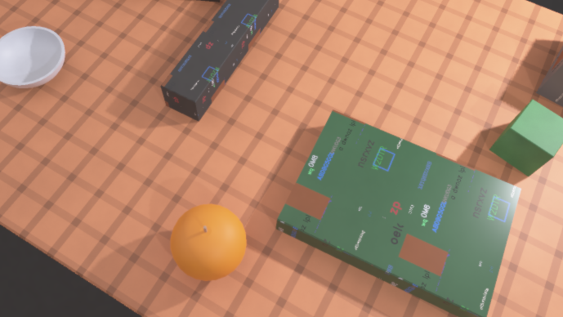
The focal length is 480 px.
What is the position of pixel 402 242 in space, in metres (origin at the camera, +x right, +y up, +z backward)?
(0.110, -0.076, -0.439)

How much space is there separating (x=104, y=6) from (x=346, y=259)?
1.373 feet

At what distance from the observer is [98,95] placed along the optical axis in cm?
52.1

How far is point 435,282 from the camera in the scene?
1.391 feet

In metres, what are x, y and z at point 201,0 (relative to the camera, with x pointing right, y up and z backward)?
(-0.100, 0.197, -0.589)

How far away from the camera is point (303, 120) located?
52.3cm

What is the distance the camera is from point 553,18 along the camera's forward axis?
610mm

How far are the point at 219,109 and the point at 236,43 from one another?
0.241 feet

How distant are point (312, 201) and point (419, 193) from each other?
0.339ft

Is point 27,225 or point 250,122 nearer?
point 27,225

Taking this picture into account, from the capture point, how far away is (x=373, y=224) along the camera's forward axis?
1.459 ft

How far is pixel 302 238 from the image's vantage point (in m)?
0.452

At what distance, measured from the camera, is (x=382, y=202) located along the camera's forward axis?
455 millimetres

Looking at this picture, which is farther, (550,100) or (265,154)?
(550,100)

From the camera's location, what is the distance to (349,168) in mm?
469

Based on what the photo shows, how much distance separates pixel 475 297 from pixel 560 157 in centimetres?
20.4

